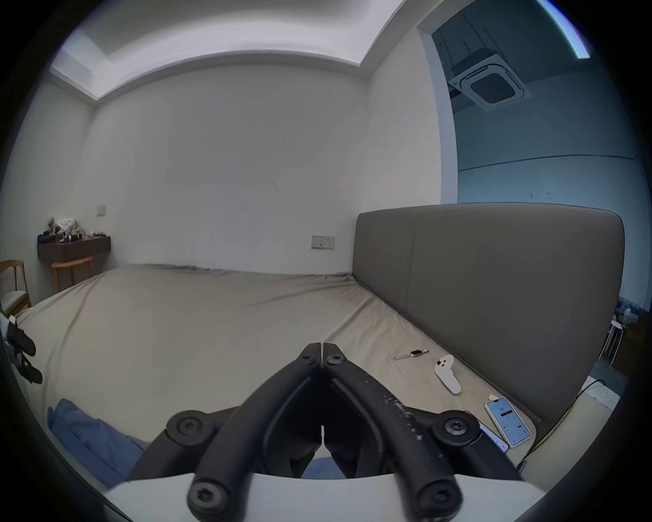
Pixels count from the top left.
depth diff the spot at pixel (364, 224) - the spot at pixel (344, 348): 71.5 centimetres.
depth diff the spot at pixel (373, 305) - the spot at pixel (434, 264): 32.8 centimetres.
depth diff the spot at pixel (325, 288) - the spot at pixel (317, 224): -24.7 centimetres.
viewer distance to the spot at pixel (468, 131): 394.4 centimetres.
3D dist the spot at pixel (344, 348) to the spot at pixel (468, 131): 694.1 centimetres.
